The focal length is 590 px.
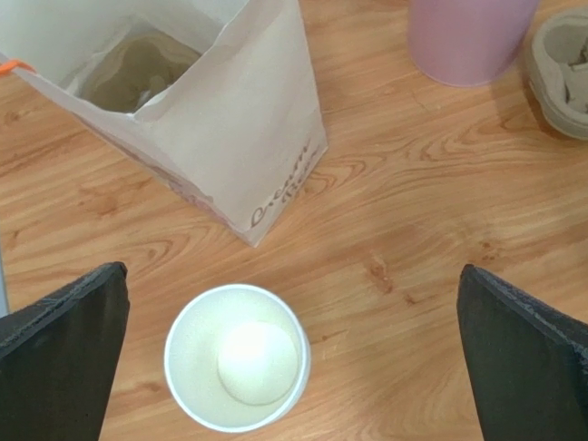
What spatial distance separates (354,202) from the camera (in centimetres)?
51.7

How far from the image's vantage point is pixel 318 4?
1.894ft

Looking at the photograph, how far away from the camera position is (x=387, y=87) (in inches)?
21.39

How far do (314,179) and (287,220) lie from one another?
1.75 inches

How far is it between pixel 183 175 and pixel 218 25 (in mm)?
149

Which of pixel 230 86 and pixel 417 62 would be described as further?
pixel 417 62

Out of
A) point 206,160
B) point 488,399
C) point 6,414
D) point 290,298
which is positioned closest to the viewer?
point 6,414

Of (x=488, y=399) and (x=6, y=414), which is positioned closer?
(x=6, y=414)

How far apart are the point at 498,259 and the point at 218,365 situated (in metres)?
0.243

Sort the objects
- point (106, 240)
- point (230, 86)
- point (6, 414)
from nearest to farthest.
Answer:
point (6, 414)
point (230, 86)
point (106, 240)

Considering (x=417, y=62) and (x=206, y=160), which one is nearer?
(x=206, y=160)

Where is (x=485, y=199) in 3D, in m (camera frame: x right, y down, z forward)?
(0.163, -0.018, 0.503)

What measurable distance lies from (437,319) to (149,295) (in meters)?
0.247

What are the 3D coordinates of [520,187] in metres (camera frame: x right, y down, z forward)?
(0.193, -0.028, 0.502)

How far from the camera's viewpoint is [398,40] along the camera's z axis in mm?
555

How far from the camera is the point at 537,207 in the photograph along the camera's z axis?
0.495 meters

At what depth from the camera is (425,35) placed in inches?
19.40

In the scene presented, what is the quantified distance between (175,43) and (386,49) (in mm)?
198

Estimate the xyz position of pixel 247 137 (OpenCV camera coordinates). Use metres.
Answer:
(-0.029, -0.051, 0.363)

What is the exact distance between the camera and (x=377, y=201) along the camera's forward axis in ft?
1.689

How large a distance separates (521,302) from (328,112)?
446 millimetres

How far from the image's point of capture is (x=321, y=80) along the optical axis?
55.4 centimetres

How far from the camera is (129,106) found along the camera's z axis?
56.3 centimetres
